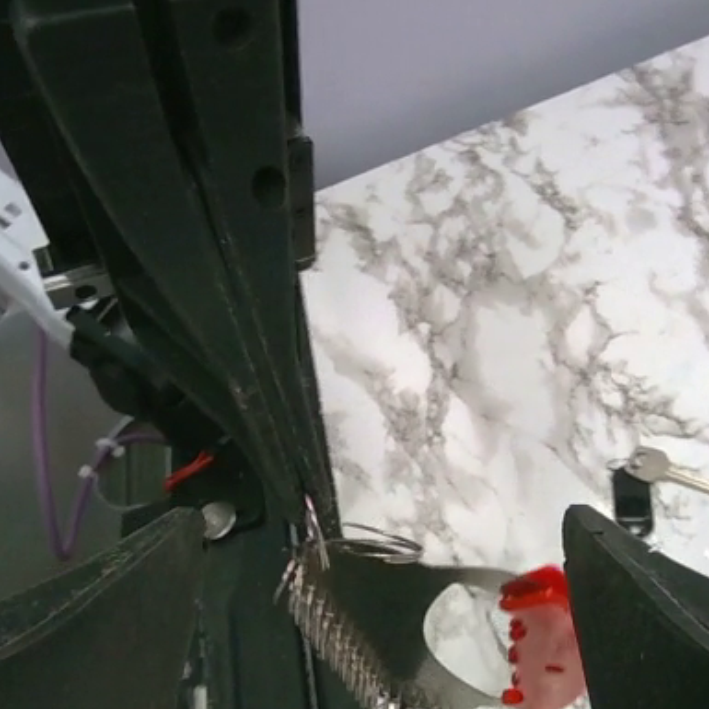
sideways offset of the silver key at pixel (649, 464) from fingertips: 0.150 metres right.
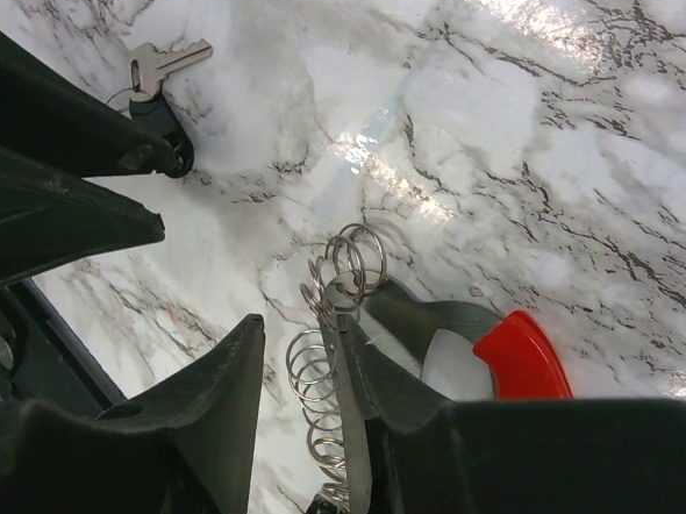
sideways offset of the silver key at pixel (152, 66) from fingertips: 0.067 metres left.
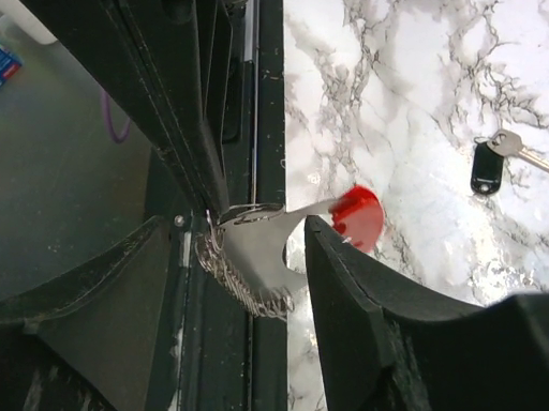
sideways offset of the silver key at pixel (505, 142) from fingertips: 0.218 metres right.
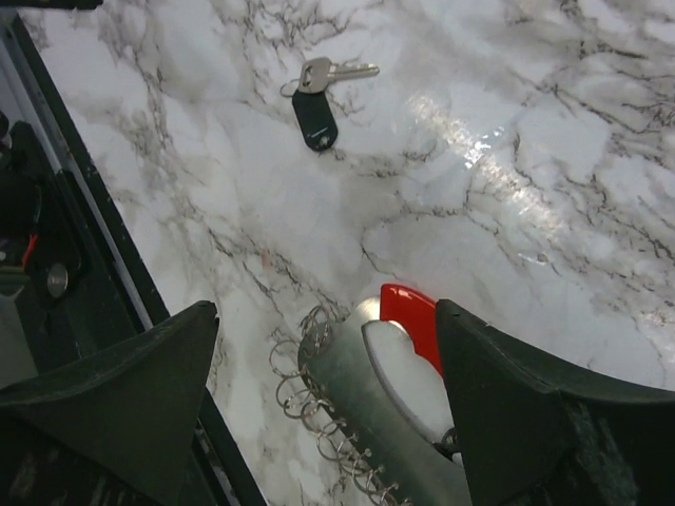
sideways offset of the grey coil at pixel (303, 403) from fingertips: 0.016 metres left.
